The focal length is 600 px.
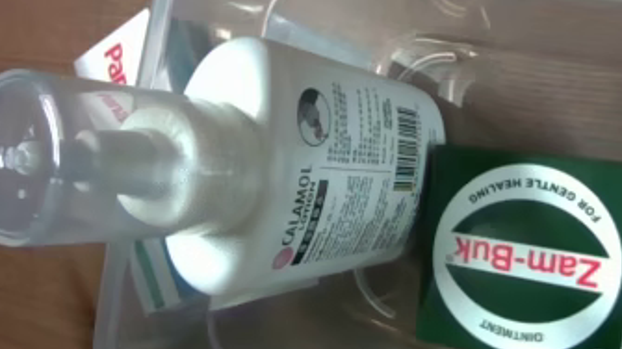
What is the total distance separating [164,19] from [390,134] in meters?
0.072

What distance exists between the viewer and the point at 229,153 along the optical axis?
5.02 inches

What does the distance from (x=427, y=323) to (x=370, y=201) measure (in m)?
0.051

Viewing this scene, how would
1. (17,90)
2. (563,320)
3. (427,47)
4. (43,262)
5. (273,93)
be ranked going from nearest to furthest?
(17,90), (273,93), (563,320), (427,47), (43,262)

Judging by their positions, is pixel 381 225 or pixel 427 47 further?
pixel 427 47

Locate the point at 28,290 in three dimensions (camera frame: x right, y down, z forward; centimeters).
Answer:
(-14.7, 6.1, 34.6)

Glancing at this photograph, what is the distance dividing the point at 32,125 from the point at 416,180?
110mm

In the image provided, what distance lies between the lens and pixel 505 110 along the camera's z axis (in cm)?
20.1

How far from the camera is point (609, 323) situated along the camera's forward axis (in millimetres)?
157

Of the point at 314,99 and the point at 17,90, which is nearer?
the point at 17,90

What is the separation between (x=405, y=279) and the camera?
22.2 centimetres

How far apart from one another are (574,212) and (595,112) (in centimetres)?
4.3

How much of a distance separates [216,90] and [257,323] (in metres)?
0.146

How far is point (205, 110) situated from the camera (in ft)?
0.420

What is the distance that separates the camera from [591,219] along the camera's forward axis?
0.159 metres

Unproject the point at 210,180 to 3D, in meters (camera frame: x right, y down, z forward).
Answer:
(-0.019, 0.001, 0.125)

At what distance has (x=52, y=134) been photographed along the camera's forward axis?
0.354ft

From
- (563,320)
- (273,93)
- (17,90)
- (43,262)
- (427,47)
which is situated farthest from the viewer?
(43,262)

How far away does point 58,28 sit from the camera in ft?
1.094

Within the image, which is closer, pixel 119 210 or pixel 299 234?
pixel 119 210

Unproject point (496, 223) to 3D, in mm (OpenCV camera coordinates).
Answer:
(56, 15, 176)

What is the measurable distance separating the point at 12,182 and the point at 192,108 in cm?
3.4

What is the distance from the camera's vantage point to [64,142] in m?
0.107
